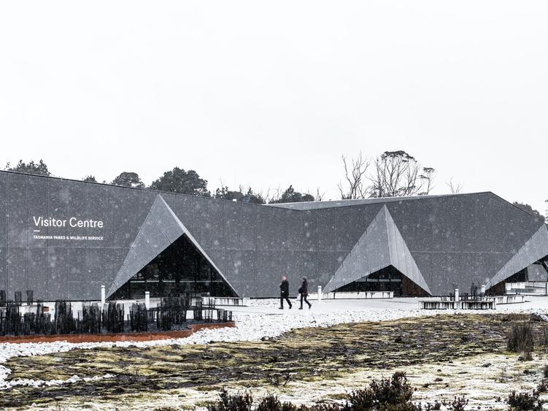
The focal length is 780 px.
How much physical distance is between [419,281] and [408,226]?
2.19 metres

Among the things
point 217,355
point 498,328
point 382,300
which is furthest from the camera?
point 382,300

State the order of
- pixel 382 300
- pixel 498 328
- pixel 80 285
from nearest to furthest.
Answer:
pixel 498 328 → pixel 80 285 → pixel 382 300

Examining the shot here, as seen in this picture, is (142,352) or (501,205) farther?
(501,205)

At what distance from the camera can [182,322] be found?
15.3 meters

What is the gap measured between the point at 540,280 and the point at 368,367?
3210cm

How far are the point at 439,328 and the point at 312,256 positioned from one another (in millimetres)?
13903

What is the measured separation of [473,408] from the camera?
706 centimetres

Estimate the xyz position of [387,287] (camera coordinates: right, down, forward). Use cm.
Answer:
(455, 330, 3108)

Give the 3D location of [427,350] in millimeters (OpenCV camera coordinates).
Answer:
(2431, 2292, 12352)

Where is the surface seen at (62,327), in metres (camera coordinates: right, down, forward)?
(-3.55, 2.05, 13.12)

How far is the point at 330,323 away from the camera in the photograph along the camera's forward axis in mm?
17308

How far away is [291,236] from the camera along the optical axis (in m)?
29.7

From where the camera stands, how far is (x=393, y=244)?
29.8 m

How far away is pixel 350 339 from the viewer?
14.0m

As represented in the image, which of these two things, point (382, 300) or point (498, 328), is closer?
point (498, 328)

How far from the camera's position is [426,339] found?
14.2 meters

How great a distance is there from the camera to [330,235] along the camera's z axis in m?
30.4

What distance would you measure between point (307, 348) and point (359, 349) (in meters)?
0.83

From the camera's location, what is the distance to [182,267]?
2731 centimetres

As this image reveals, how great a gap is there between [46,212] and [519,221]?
19.8 m

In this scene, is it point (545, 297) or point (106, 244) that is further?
point (545, 297)

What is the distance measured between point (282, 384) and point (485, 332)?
8.24 meters
